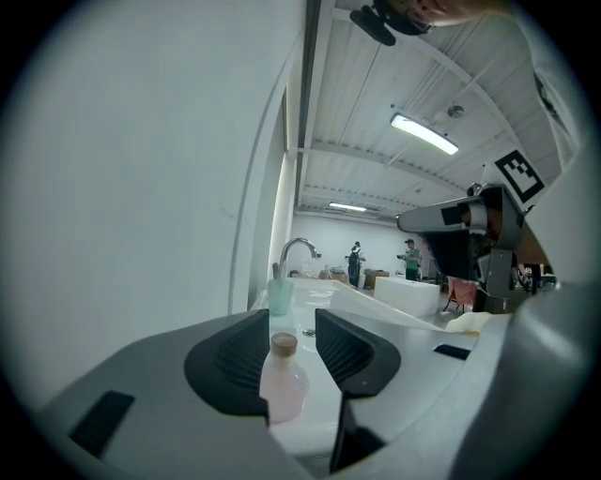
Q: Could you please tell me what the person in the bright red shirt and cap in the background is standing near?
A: The person in the cap in the background is actually wearing a green shirt, and is standing near a large white block-like object.
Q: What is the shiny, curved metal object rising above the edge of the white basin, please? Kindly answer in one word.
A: Faucet
Q: i need the depth for the faucet at (286,250)
Say it as you would aloud.
A: fifty-five centimetres
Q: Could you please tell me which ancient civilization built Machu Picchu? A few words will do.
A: The Inca civilization
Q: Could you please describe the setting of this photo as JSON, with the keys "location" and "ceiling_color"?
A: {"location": "indoors", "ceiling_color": "white"}
